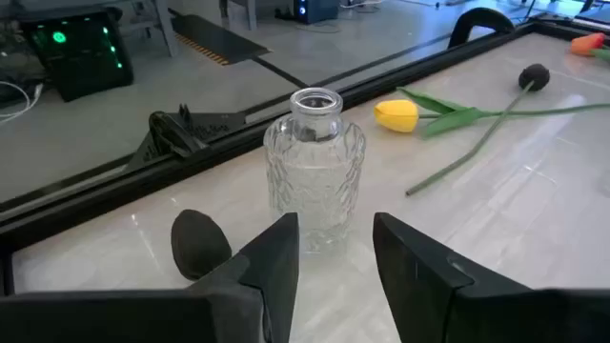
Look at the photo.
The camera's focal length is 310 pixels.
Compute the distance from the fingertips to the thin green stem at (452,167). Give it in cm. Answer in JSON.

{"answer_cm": 23.3}

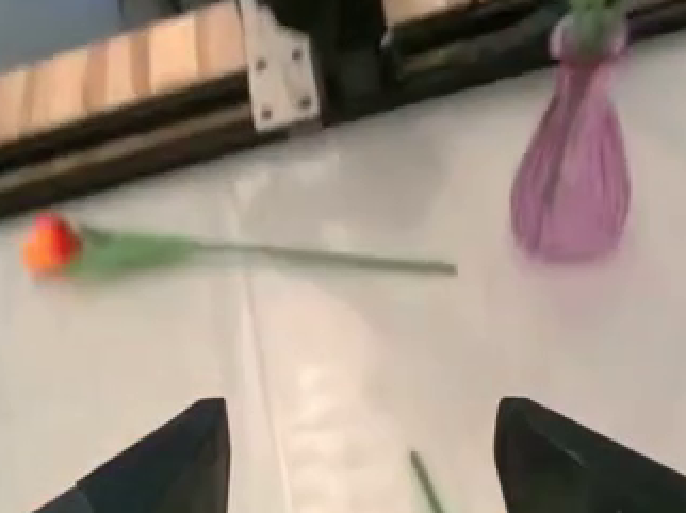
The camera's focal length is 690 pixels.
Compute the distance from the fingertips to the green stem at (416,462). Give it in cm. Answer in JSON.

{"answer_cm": 29.1}

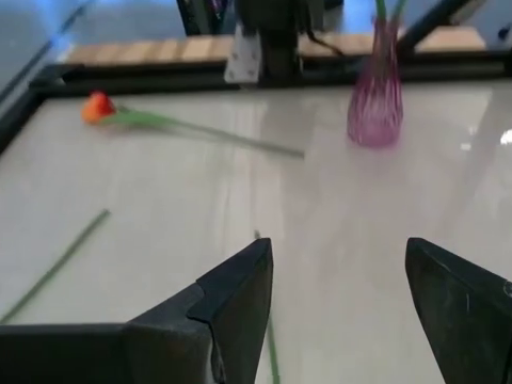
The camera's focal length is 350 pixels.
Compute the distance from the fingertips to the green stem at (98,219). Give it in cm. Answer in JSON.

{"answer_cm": 34.7}

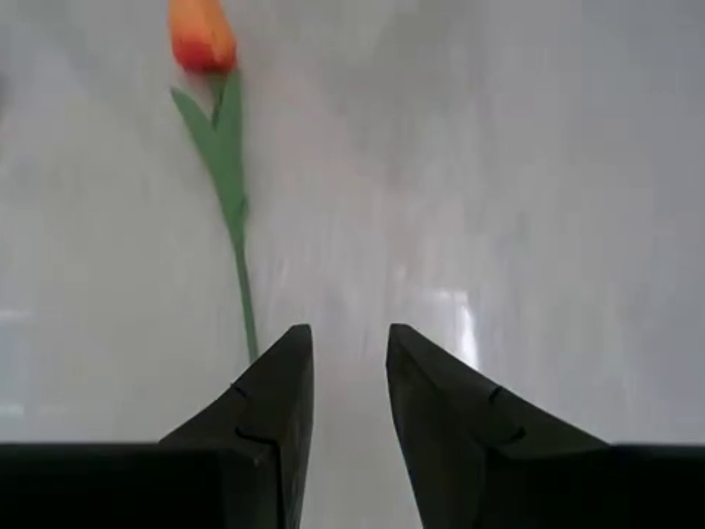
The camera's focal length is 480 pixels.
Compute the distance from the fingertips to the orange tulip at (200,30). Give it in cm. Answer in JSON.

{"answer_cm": 22.8}

